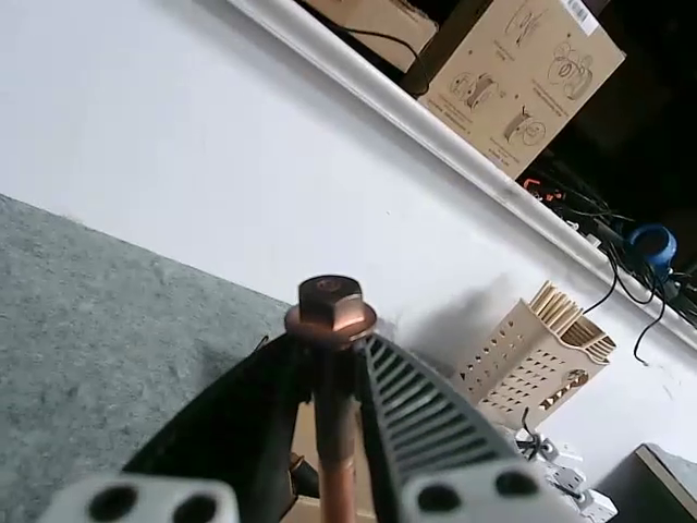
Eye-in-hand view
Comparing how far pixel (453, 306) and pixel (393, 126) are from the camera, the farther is pixel (453, 306).
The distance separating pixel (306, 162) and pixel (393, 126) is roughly 9.0 centimetres.
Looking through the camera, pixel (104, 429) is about 27.8 centimetres away.
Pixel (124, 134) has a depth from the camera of 39.3 centimetres.
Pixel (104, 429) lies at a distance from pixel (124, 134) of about 23.0 centimetres.
